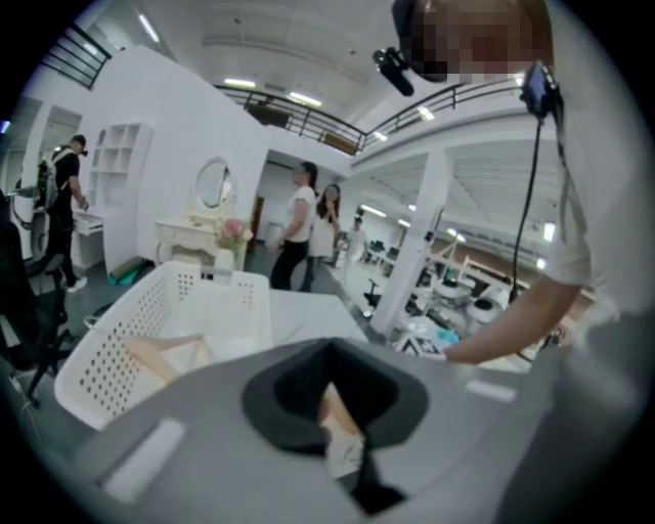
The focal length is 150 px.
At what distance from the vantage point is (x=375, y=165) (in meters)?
2.483

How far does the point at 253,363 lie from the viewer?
0.062 m

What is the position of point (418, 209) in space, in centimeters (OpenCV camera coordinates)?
(102.2, -60.4, 157.6)

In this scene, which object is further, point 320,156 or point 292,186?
point 292,186

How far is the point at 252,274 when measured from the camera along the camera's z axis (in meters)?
0.359

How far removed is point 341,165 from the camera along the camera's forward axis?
3.199 metres

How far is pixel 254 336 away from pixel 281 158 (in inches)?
147.20

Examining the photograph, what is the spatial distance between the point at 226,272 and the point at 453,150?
223.8 cm

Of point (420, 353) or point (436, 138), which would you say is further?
point (436, 138)

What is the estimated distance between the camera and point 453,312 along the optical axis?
1194 mm

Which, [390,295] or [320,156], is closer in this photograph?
[390,295]

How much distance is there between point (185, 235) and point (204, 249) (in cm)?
25.1

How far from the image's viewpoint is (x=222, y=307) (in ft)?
1.139

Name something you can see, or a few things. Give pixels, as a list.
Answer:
- white perforated basket [113,359]

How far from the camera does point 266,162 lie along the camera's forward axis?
10.920ft

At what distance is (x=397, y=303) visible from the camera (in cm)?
167.5

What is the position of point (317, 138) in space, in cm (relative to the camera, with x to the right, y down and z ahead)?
(-26.9, -301.2, 317.2)

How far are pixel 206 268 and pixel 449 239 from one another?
19.244 ft
